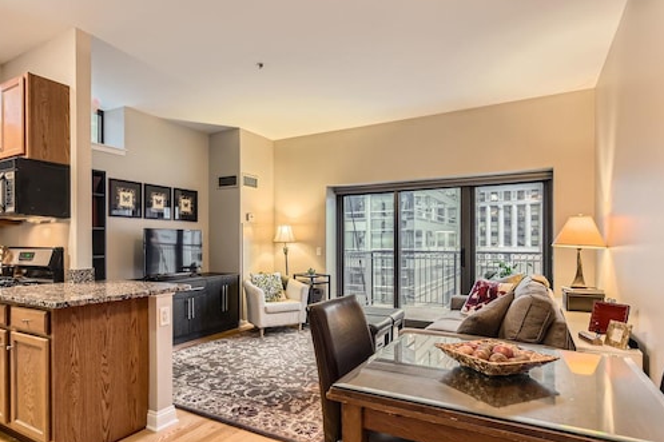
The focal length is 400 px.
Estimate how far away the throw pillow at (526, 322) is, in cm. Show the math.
Edges: (503, 320), (554, 319)
Real size ≈ 27.9 cm
Apparent size = √((554 − 503)² + (320 − 319)²) = 51 px
Distance from the camera = focal length × real size ÷ apparent size = 400 × 27.9 ÷ 51 = 218.8 cm
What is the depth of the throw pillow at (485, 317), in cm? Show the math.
Edges: (456, 330), (514, 297)
Real size ≈ 42.2 cm
Apparent size = √((514 − 456)² + (330 − 297)²) = 67 px
Distance from the camera = focal length × real size ÷ apparent size = 400 × 42.2 ÷ 67 = 251.9 cm
